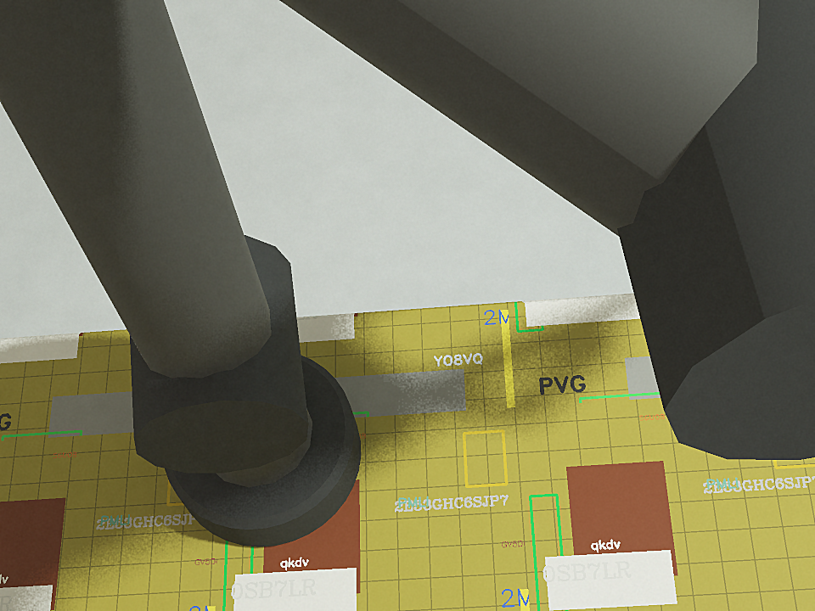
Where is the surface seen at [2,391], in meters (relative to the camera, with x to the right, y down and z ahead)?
(-0.224, 0.048, 0.730)

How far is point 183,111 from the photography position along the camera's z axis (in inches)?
16.48

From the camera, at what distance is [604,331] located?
2.331 ft

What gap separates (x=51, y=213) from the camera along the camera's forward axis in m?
1.884

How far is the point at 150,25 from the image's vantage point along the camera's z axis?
38.1 centimetres

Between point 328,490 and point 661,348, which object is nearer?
point 661,348

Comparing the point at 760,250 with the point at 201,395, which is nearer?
the point at 760,250

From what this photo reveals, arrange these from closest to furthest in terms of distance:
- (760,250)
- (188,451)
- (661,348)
(760,250) → (661,348) → (188,451)

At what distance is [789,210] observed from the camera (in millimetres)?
208

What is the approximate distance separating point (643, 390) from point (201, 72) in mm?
1415

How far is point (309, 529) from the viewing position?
66.4cm

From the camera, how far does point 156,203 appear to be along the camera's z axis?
433mm

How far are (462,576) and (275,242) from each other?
1.207 meters

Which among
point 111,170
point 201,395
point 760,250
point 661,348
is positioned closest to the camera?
point 760,250

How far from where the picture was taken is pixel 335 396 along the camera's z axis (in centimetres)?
66.9

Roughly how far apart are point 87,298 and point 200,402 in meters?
1.324

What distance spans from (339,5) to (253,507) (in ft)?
1.435

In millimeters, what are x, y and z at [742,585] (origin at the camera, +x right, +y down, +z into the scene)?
(162, 136, 638)

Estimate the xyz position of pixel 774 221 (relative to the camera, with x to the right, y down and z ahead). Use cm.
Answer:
(5.8, -1.3, 20.9)

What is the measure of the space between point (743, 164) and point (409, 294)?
5.072 feet

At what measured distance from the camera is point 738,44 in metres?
0.222

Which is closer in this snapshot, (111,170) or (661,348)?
(661,348)

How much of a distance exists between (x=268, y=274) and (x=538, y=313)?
0.194 m
